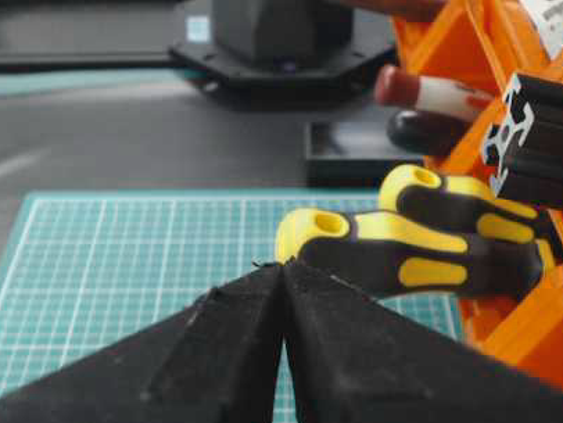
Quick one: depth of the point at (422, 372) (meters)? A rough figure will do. Measured from the camera, the point at (422, 372) is 0.09 meters away.
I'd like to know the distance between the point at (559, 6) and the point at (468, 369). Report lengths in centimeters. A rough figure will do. Taking depth into account, the point at (559, 6) and the point at (468, 369) are 21 centimeters apart.
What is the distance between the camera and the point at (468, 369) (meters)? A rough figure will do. The point at (468, 369) lies at roughly 0.09 meters from the camera.
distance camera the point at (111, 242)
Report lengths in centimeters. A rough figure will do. The point at (111, 242) lies at roughly 56 centimeters from the camera.
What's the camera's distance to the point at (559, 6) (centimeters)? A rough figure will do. From where the picture was taken, the point at (559, 6) is about 27 centimeters away.
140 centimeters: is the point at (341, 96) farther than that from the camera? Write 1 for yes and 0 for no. 0
